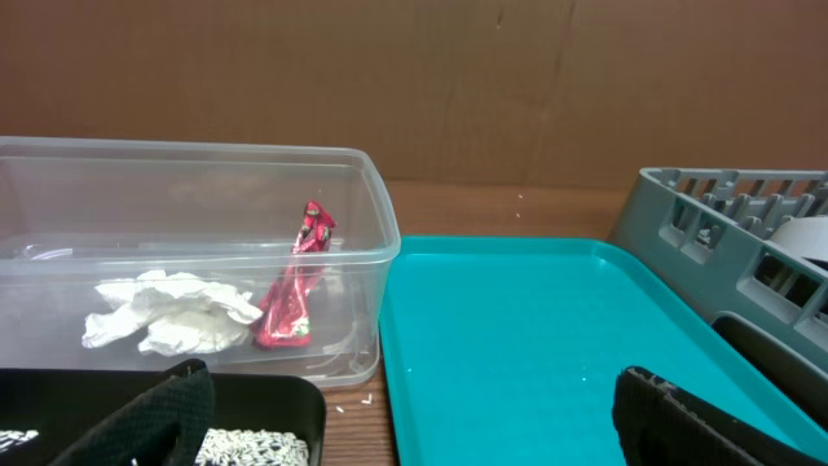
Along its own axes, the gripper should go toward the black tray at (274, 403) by 3.2 in to the left and 4.9 in down.
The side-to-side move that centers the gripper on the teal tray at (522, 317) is 3.8 in to the right.
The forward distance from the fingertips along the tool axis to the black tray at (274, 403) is 4.2 in.
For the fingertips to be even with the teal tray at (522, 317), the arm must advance 9.5 in.
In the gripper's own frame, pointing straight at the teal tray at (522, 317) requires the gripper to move down.
